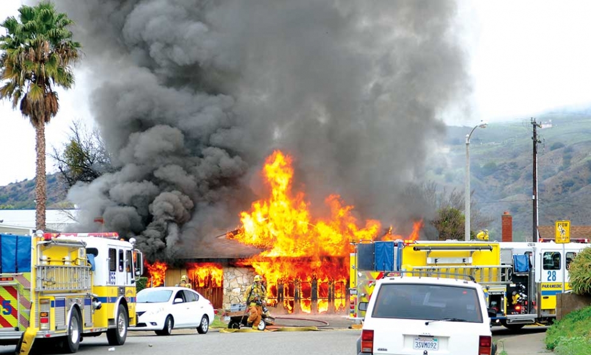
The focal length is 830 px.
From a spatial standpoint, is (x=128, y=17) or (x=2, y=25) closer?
(x=2, y=25)

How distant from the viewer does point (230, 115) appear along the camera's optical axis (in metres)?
38.4

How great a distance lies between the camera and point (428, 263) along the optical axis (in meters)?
19.1

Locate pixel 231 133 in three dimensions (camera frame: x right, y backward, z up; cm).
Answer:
(-296, -3800, 202)

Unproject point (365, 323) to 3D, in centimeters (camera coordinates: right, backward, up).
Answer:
(81, -955, -169)

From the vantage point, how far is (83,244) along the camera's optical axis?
1680cm

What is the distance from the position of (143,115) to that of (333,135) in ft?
30.4

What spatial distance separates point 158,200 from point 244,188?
16.8 ft

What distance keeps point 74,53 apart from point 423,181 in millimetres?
21960

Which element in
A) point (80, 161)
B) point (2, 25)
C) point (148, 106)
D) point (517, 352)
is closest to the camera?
point (517, 352)

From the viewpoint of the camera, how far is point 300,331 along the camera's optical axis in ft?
81.2

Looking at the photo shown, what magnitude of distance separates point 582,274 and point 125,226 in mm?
21253

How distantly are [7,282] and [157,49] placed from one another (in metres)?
24.9

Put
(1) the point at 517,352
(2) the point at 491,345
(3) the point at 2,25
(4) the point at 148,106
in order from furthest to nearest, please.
(4) the point at 148,106 → (3) the point at 2,25 → (1) the point at 517,352 → (2) the point at 491,345

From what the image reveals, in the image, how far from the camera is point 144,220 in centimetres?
3603

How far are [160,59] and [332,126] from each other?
883cm

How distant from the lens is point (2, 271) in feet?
47.4

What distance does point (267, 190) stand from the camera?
37938mm

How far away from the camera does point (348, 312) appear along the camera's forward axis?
33.1 metres

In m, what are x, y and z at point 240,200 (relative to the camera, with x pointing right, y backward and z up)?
(-2.57, -38.91, -1.06)

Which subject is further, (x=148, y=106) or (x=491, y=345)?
(x=148, y=106)

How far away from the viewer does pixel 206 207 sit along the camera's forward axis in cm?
3781

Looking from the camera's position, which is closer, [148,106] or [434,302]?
[434,302]
